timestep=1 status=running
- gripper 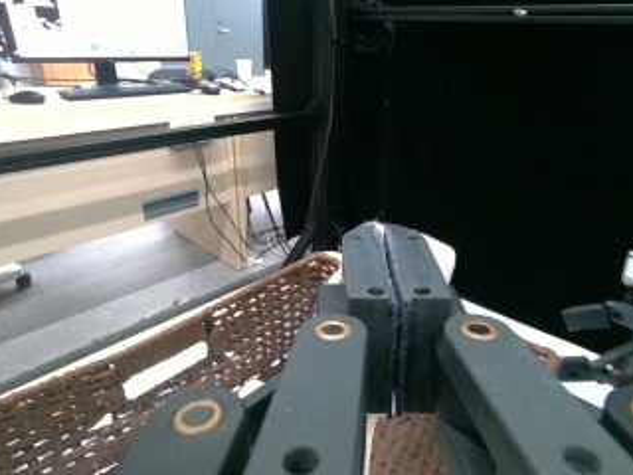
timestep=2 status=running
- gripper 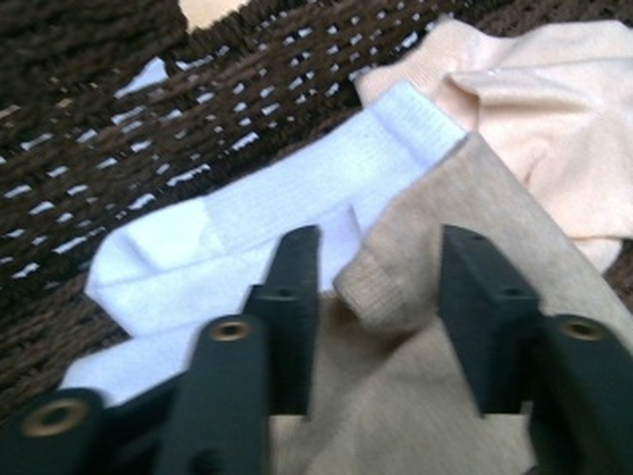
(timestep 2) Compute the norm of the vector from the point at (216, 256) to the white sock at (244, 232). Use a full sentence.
The segment joining the point at (216, 256) and the white sock at (244, 232) has a length of 20 millimeters.

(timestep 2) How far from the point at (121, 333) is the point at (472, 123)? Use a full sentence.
The point at (472, 123) and the point at (121, 333) are 156 millimeters apart.

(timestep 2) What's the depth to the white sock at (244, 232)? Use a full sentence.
Looking through the camera, the white sock at (244, 232) is about 167 millimeters away.

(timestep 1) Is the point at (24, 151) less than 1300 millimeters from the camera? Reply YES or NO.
YES.

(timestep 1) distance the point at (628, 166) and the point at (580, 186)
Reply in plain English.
Straight-line distance, the point at (628, 166) to the point at (580, 186): 122 millimeters.

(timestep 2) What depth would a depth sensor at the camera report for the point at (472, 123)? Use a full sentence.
Along the camera's viewing axis, the point at (472, 123) is 166 millimeters out.

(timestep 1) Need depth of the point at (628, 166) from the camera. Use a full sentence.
The range from the camera to the point at (628, 166) is 1024 millimeters.

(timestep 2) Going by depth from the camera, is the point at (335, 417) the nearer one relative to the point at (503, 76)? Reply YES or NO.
YES.

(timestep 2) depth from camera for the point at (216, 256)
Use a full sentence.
The camera sees the point at (216, 256) at a depth of 150 millimeters.

